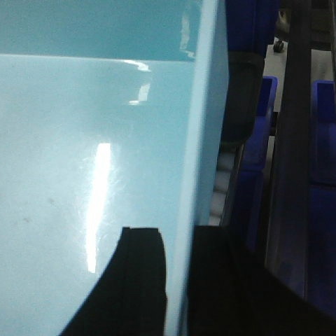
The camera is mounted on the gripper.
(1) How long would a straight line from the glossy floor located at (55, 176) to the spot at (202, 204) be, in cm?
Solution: Roughly 11.1cm.
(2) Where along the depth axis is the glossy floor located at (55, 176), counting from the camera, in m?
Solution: Roughly 0.208m.
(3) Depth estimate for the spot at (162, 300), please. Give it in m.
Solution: Roughly 0.082m.
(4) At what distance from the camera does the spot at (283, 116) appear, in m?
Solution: Roughly 0.490m.
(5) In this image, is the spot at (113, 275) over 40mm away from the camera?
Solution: Yes.
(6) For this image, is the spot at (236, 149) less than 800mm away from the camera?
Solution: Yes.
